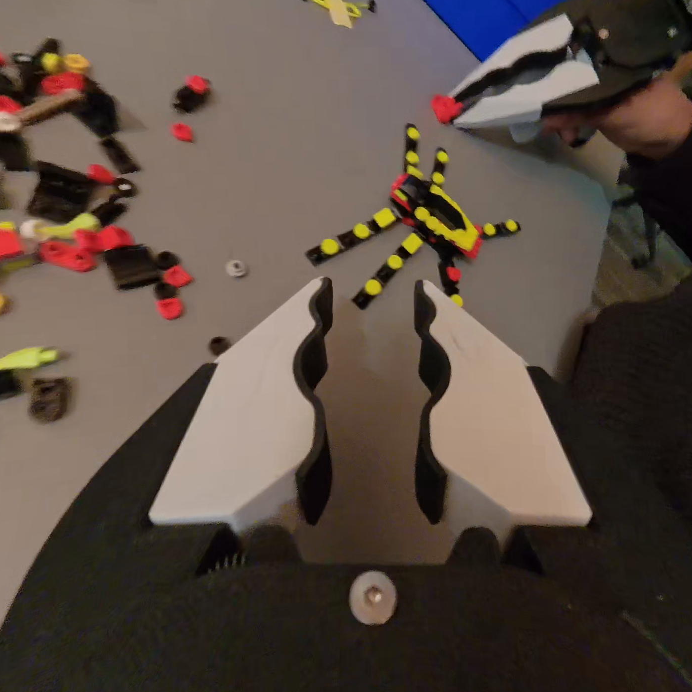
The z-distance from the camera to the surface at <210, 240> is 18.2 centimeters.
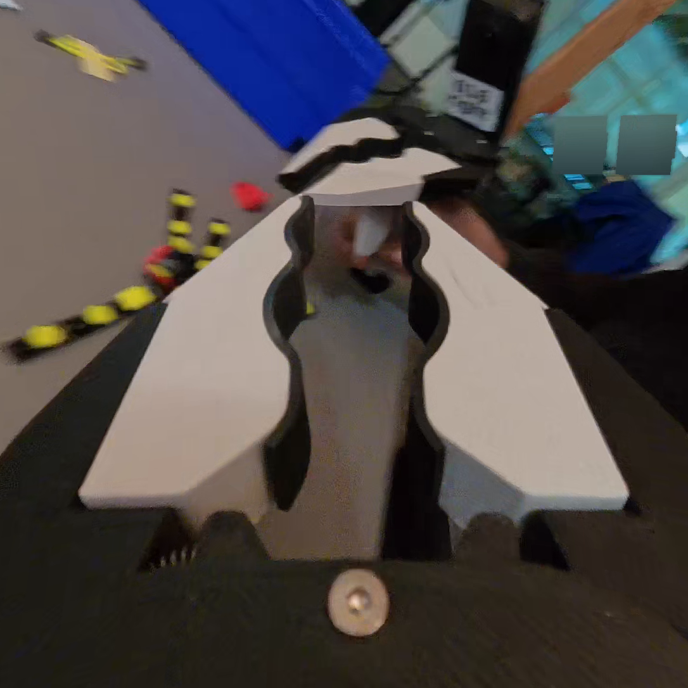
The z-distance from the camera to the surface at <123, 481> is 7.1 centimeters.
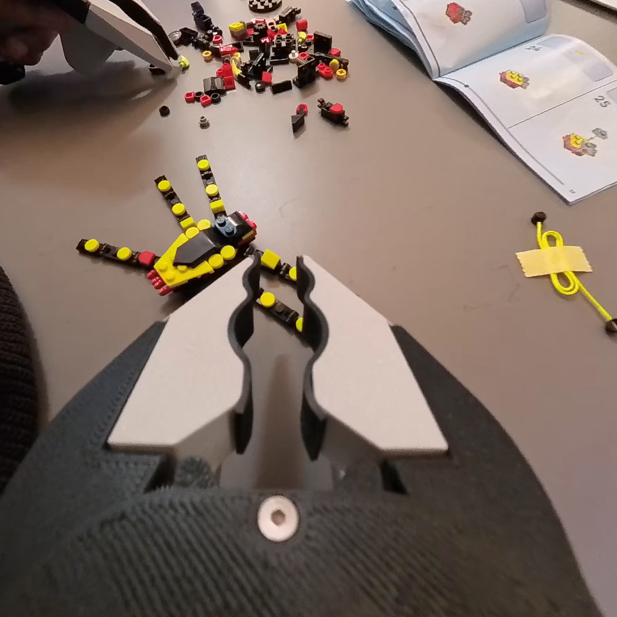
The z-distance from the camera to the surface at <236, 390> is 7.5 centimeters.
